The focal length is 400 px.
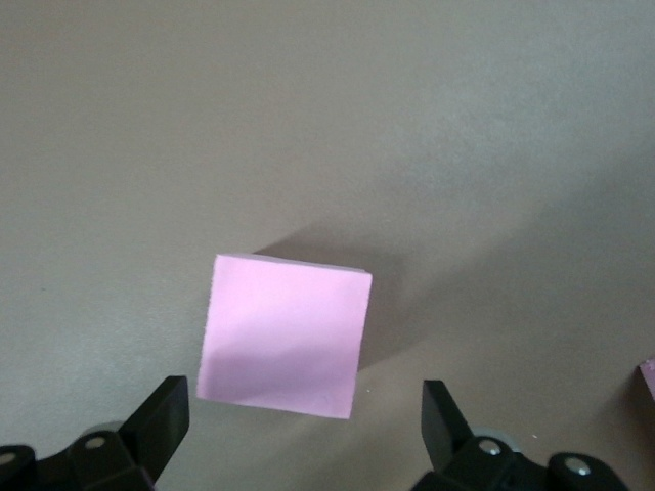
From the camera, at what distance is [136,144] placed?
8.67 inches

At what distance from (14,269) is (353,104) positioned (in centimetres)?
21.1

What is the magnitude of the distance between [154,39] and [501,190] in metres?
0.211

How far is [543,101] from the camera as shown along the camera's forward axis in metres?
0.215

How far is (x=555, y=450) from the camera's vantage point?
213 millimetres

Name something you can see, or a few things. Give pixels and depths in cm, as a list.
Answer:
- loose light pink block (284, 336): 15.8 cm

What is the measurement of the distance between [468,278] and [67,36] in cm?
26.1

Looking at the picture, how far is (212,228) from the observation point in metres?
0.219

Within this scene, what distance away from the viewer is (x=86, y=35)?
0.221m

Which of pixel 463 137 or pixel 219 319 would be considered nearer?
pixel 219 319

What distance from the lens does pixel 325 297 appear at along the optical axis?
15.8 centimetres

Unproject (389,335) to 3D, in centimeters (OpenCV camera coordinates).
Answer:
(3.2, 4.6, 21.6)

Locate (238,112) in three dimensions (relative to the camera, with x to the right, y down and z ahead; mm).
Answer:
(-51, -76, 219)

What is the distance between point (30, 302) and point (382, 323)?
19.7cm

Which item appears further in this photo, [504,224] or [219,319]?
[504,224]

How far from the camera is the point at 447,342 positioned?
8.48 inches

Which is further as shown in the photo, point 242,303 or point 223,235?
point 223,235

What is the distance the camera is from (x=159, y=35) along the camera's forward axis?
0.722 feet
